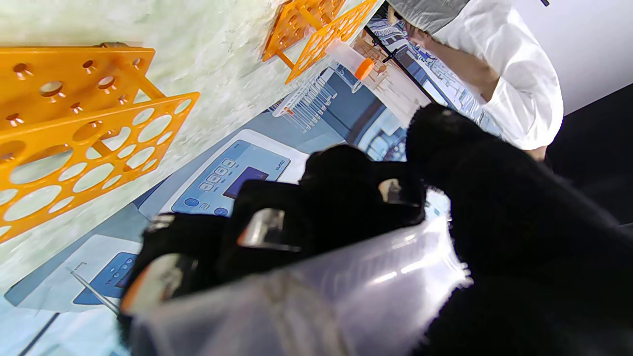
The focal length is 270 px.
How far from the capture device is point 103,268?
0.493 meters

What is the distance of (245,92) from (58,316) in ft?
1.577

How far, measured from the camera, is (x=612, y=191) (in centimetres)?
276.9

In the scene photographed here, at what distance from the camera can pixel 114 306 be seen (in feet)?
1.566

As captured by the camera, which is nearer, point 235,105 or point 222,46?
point 222,46

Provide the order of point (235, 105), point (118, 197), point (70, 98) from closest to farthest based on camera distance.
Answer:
point (70, 98)
point (118, 197)
point (235, 105)

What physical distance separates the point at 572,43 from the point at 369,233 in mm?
3923

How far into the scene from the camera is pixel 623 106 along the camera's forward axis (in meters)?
2.833

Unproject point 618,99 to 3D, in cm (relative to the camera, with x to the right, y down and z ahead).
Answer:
(335.4, -88.3, 290.8)

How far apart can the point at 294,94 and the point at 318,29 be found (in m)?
0.809

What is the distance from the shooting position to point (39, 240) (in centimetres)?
29.8

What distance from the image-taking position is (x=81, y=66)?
169mm

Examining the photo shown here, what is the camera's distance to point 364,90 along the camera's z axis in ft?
4.346

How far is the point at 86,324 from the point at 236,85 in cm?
47.0

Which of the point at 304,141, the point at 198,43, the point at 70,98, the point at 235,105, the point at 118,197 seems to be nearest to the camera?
the point at 70,98

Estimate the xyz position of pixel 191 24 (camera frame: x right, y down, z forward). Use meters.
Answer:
(-0.105, -0.132, 0.229)

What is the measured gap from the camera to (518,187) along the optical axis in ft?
0.201

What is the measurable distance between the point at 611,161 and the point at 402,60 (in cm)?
289.6

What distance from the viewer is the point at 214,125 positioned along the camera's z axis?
481 millimetres

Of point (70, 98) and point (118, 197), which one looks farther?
point (118, 197)

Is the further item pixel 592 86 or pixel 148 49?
pixel 592 86

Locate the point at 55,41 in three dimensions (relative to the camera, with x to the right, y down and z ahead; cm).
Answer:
(-14.7, -7.8, 15.0)

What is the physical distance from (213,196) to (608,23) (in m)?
3.776
